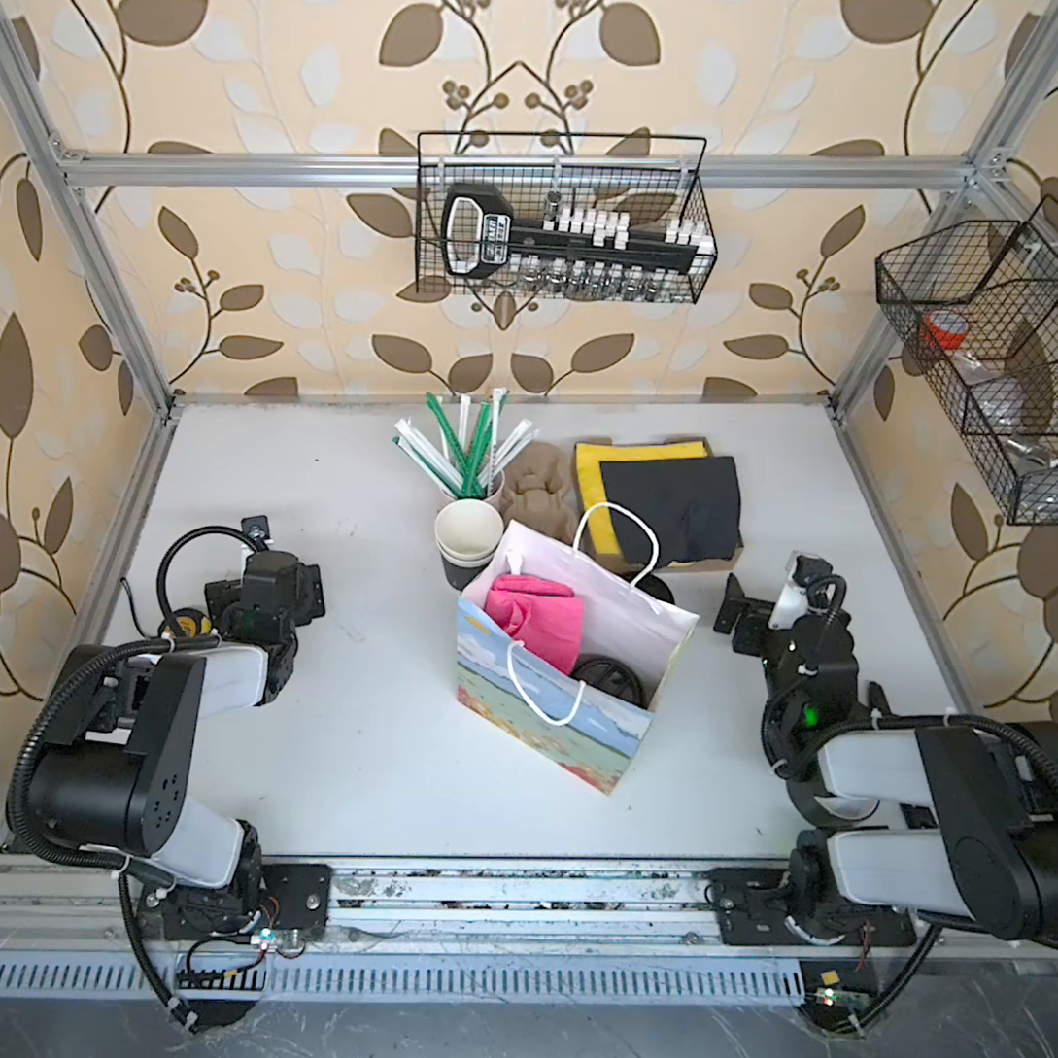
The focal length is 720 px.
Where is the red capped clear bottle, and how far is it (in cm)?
(940, 324), 88.2 cm
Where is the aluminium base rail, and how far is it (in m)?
(388, 909), 0.763 m
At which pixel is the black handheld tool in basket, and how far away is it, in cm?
(481, 237), 86.0 cm
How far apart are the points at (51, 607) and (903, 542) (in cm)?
124.7
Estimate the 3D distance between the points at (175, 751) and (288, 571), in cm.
29.7
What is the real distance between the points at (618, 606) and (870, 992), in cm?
44.5
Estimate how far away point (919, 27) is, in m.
0.817
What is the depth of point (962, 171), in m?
0.923
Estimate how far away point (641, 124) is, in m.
0.905
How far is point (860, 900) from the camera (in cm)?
61.8
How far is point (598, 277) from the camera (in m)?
0.884
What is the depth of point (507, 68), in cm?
85.0
